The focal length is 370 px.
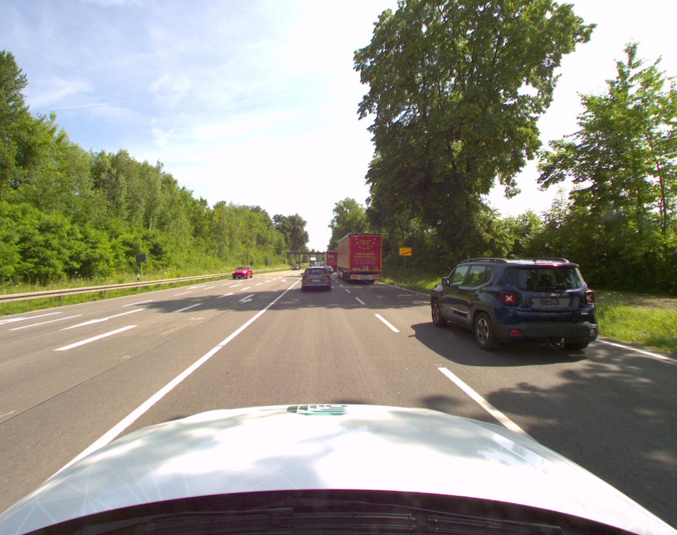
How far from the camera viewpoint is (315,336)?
318 inches

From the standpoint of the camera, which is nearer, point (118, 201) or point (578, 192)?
point (578, 192)

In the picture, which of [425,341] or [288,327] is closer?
[425,341]

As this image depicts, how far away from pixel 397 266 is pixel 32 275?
35028 mm

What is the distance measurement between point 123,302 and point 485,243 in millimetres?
20403

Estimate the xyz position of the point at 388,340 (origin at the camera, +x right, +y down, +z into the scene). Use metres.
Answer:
(0.99, 1.48, 7.73)

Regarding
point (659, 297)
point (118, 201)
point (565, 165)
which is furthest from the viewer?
point (118, 201)

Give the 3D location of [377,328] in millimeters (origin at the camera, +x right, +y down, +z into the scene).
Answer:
(913, 1452, 9098)

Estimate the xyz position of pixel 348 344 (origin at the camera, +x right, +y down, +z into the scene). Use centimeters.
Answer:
(16, 147, 725)

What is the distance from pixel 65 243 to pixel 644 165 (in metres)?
31.9

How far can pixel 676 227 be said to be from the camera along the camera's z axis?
51.6 feet

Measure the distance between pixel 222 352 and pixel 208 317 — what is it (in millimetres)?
5076

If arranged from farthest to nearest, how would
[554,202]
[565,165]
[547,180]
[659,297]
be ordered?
[554,202], [547,180], [565,165], [659,297]

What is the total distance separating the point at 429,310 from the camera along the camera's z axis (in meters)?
12.6

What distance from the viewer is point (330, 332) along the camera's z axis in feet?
28.2

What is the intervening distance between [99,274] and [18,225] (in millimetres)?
6008

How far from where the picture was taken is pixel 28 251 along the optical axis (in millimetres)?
21708

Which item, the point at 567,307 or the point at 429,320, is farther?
the point at 429,320

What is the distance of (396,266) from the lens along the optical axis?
149 feet

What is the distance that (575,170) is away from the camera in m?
19.0

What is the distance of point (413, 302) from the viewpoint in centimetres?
1514

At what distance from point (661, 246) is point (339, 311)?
48.2 feet

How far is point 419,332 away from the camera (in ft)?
28.0
